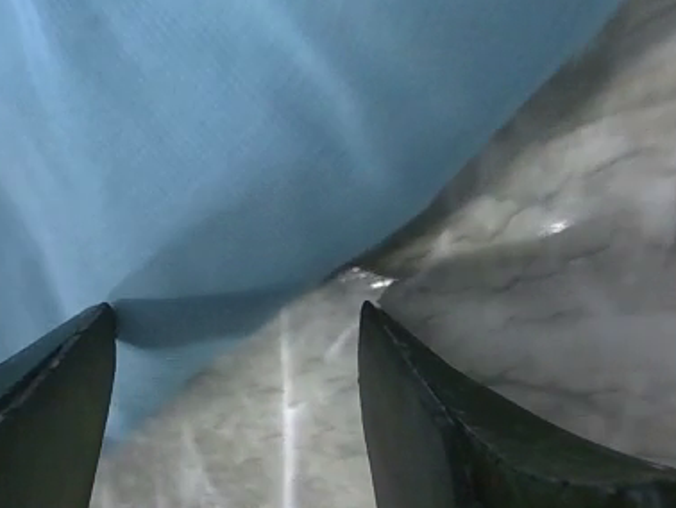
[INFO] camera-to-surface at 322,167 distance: 12.8 centimetres
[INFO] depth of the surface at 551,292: 12.8 centimetres
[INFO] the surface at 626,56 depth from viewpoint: 10.9 centimetres
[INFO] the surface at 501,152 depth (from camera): 12.5 centimetres
